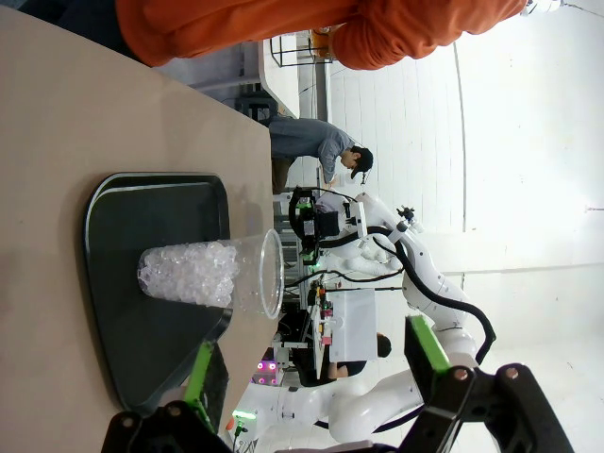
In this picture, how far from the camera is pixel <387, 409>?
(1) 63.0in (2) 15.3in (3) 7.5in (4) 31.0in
4
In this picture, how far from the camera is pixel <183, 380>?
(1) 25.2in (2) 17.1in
2
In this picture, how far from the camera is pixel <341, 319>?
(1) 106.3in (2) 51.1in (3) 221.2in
1
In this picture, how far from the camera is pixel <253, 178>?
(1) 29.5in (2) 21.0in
1
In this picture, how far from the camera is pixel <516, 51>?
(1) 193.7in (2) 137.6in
2
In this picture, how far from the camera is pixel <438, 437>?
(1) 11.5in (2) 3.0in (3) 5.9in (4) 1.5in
2
